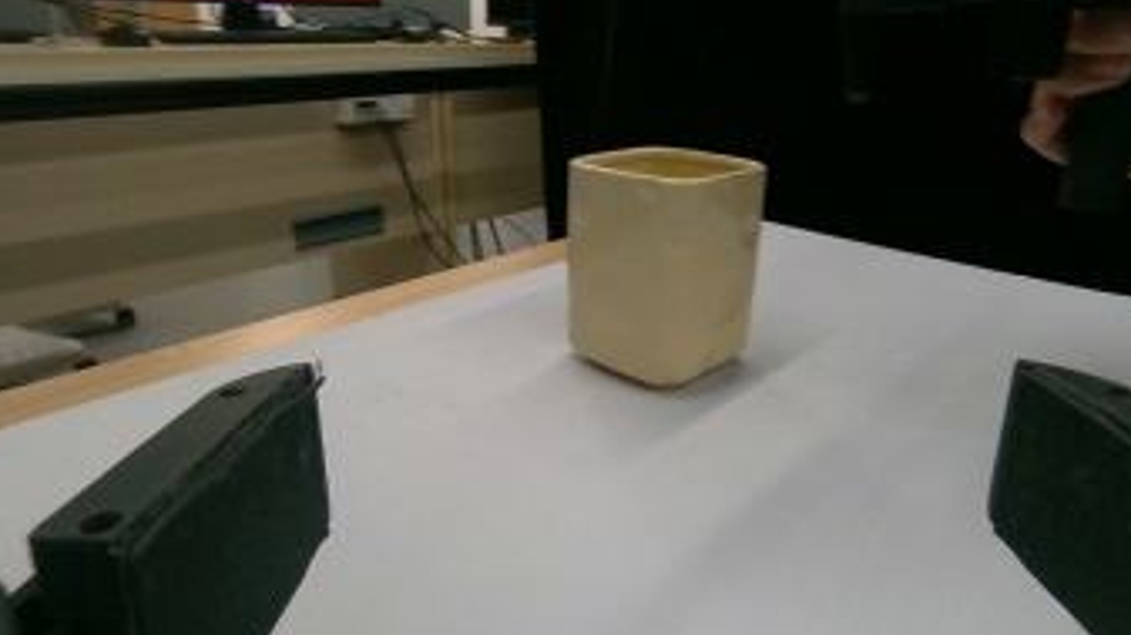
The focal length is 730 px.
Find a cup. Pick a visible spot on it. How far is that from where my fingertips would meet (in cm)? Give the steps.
Where the fingertips would meet: pixel (640, 397), depth: about 11.4 cm
Cup: pixel (662, 203), depth: about 33.3 cm
Forward = object depth - fingertip depth = 33.3 - 11.4 = 21.9 cm
Right of the fingertips: about 2.9 cm
Down from the fingertips: about -7.4 cm
Distance = sqrt(forward^2 + right^2 + down^2) = sqrt(21.9^2 + 2.9^2 + (-7.4)^2) = 23.3 cm
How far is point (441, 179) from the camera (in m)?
1.670
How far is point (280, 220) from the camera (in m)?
1.476
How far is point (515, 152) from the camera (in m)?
1.779
